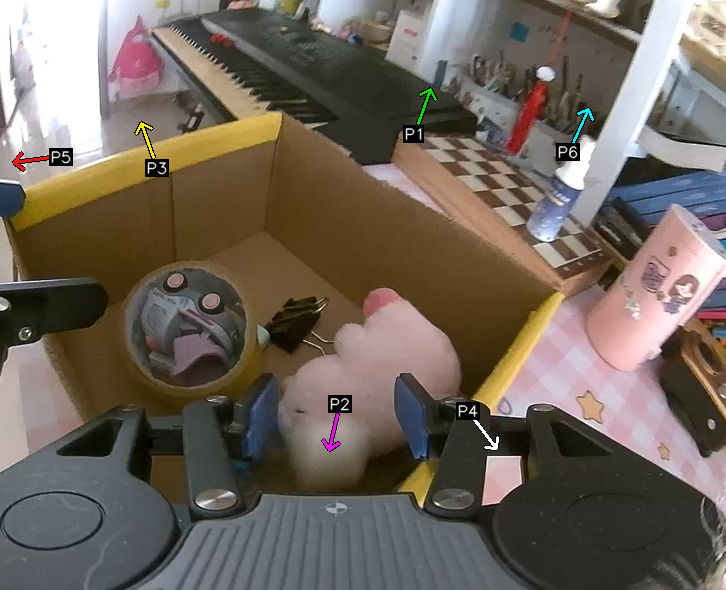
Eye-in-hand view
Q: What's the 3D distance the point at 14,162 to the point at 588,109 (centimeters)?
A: Approx. 246.7 cm.
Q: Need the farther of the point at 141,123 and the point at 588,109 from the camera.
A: The point at 141,123.
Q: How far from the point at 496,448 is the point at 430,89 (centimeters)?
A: Approx. 65.5 cm.
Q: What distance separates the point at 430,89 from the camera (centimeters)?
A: Approx. 61.4 cm.
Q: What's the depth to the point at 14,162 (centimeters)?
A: Approx. 147.8 cm.
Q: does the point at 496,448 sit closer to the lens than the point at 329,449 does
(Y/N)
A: Y.
